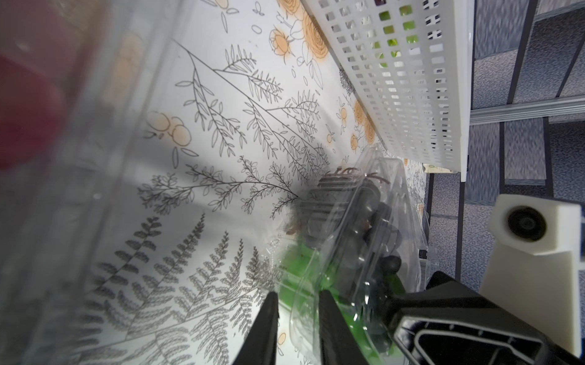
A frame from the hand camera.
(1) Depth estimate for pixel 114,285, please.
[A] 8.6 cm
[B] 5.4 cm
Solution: [A] 8.6 cm
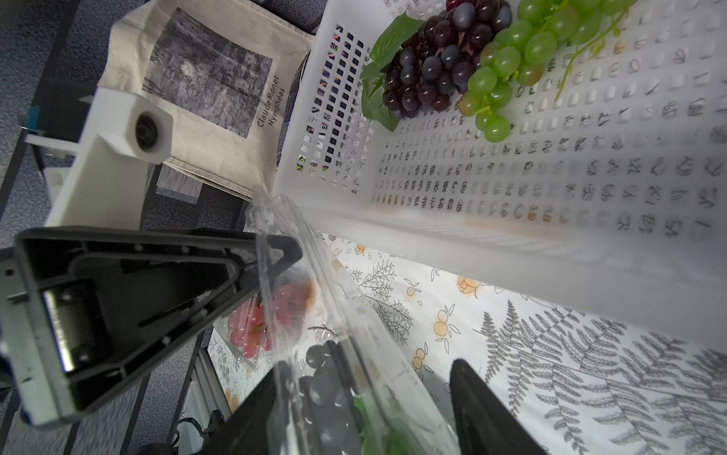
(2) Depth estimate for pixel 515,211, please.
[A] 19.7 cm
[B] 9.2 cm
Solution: [A] 19.7 cm
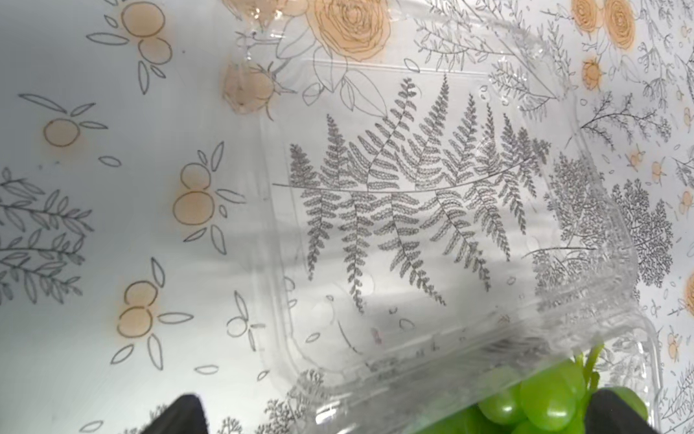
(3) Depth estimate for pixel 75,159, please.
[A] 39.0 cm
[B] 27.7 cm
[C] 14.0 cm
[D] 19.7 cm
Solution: [C] 14.0 cm
